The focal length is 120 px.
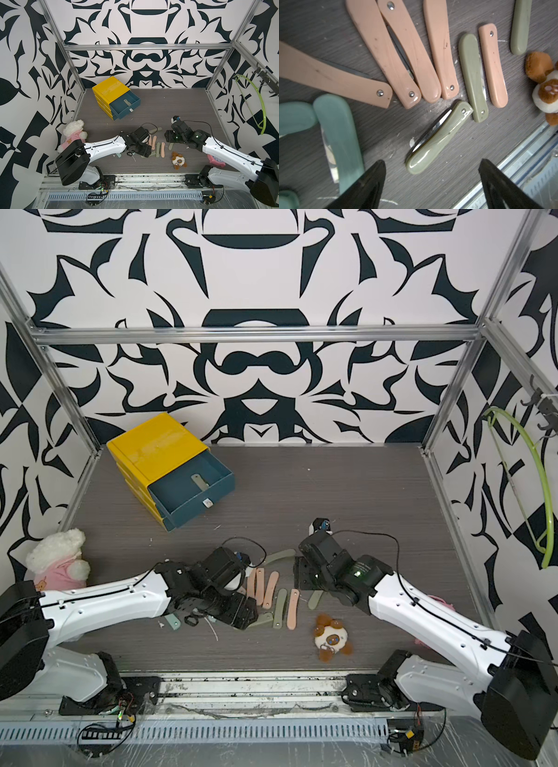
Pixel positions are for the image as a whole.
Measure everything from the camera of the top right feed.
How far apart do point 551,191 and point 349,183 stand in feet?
1.299

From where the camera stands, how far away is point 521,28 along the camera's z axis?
13.4cm

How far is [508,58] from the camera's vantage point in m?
0.147

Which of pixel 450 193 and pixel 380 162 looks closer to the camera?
pixel 380 162

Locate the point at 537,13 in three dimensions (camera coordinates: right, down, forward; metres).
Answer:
(0.171, -0.122, 0.146)

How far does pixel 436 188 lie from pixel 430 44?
163mm

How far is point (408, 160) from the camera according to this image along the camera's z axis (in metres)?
0.130

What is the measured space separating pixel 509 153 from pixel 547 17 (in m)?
0.205

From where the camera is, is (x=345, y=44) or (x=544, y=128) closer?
(x=345, y=44)

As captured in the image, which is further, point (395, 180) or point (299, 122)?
point (395, 180)

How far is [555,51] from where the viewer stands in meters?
0.168

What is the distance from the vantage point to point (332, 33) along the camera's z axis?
9.8 centimetres

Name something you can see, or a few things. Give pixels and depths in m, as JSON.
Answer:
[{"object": "olive knife", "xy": [439, 137], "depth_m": 0.133}, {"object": "teal knife", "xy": [338, 130], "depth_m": 0.105}]

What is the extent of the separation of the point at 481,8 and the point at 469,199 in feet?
0.792

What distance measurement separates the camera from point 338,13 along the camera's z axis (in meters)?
0.096

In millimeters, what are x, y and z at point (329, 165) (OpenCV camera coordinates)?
(-76, 49, 111)

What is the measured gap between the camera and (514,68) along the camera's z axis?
15.2cm

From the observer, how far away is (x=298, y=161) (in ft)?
0.358
